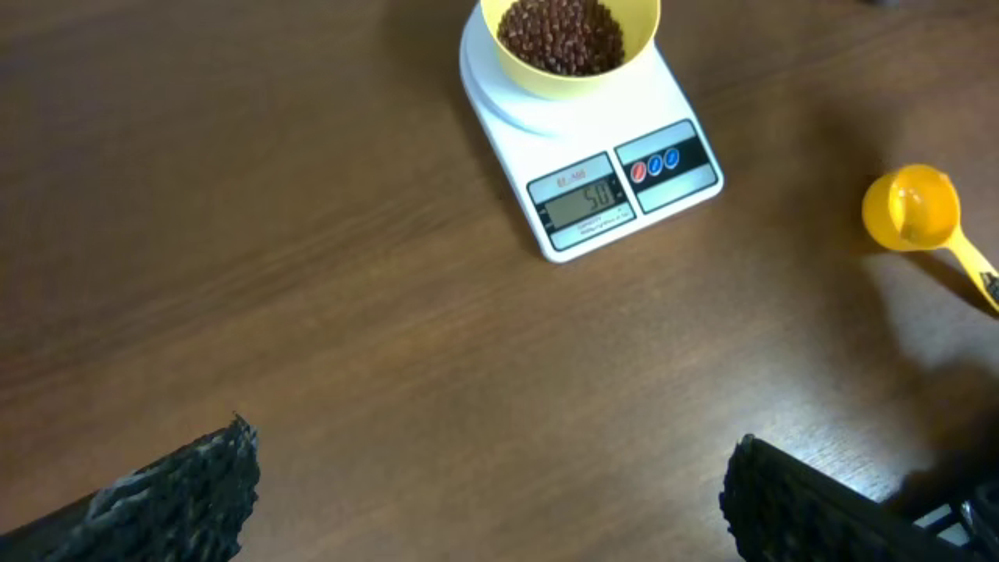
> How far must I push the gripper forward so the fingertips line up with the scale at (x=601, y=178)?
29.9 cm
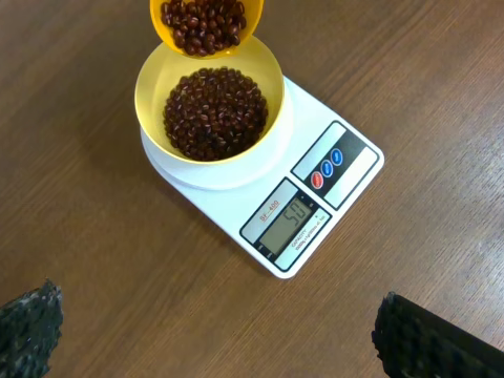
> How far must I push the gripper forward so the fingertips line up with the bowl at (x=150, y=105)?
22.2 cm
